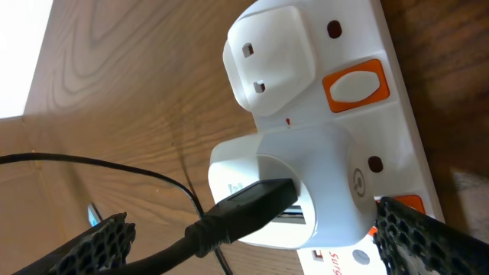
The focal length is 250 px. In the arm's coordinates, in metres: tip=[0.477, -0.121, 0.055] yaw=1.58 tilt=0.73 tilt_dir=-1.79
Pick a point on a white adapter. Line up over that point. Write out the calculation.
White adapter: at (306, 176)
Where the gripper would land: (318, 173)
Offset right in the image ~ 0.021 m, after correcting for the viewing angle (in raw pixels, the point is left of the landing spot)
Offset up in the image ~ 0.026 m
Image right, in the arm's axes = (cos(yaw), sin(yaw)) = (cos(1.58), sin(1.58)) = (-0.009, 1.000)
Image up, in the arm's axes = (-sin(yaw), cos(yaw)) = (-1.000, -0.009)
Move = offset right * image right + offset up * image up = 0.021 * (-0.009, 1.000) + 0.026 * (-1.000, -0.009) = (-0.026, 0.021) m
Goal = tip + move = (0.477, -0.121) + (-0.026, 0.021) = (0.451, -0.100) m
Length of the move = sqrt((-0.026)**2 + 0.021**2) = 0.033 m
Lined up already (within 0.02 m)? 0.033 >= 0.02, so no
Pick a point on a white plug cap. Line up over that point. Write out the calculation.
White plug cap: at (267, 56)
Where the gripper would land: (318, 173)
Offset right in the image ~ -0.015 m
Offset up in the image ~ 0.063 m
Image right, in the arm's axes = (cos(yaw), sin(yaw)) = (cos(1.58), sin(1.58)) = (-0.009, 1.000)
Image up, in the arm's axes = (-sin(yaw), cos(yaw)) = (-1.000, -0.009)
Move = offset right * image right + offset up * image up = -0.015 * (-0.009, 1.000) + 0.063 * (-1.000, -0.009) = (-0.063, -0.016) m
Goal = tip + move = (0.477, -0.121) + (-0.063, -0.016) = (0.414, -0.137) m
Length of the move = sqrt((-0.063)**2 + (-0.016)**2) = 0.065 m
Lined up already (within 0.02 m)? 0.065 >= 0.02, so no
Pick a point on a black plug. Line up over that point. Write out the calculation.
Black plug: at (244, 206)
Where the gripper would land: (318, 173)
Offset right in the image ~ 0.015 m, after correcting for the viewing angle (in raw pixels, the point is left of the landing spot)
Offset up in the image ~ 0.023 m, after correcting for the viewing angle (in raw pixels, the point is below the landing spot)
Image right, in the arm's axes = (cos(yaw), sin(yaw)) = (cos(1.58), sin(1.58)) = (-0.009, 1.000)
Image up, in the arm's axes = (-sin(yaw), cos(yaw)) = (-1.000, -0.009)
Move = offset right * image right + offset up * image up = 0.015 * (-0.009, 1.000) + 0.023 * (-1.000, -0.009) = (-0.023, 0.015) m
Goal = tip + move = (0.477, -0.121) + (-0.023, 0.015) = (0.454, -0.106) m
Length of the move = sqrt((-0.023)**2 + 0.015**2) = 0.027 m
Lined up already (within 0.02 m)? 0.027 >= 0.02, so no
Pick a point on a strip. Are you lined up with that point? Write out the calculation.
Strip: at (397, 131)
Where the gripper would land: (318, 173)
Offset right in the image ~ 0.038 m
Offset up in the image ~ 0.037 m
Image right, in the arm's axes = (cos(yaw), sin(yaw)) = (cos(1.58), sin(1.58)) = (-0.009, 1.000)
Image up, in the arm's axes = (-sin(yaw), cos(yaw)) = (-1.000, -0.009)
Move = offset right * image right + offset up * image up = 0.038 * (-0.009, 1.000) + 0.037 * (-1.000, -0.009) = (-0.037, 0.038) m
Goal = tip + move = (0.477, -0.121) + (-0.037, 0.038) = (0.440, -0.083) m
Length of the move = sqrt((-0.037)**2 + 0.038**2) = 0.053 m
Lined up (within 0.02 m)? 0.053 >= 0.02, so no
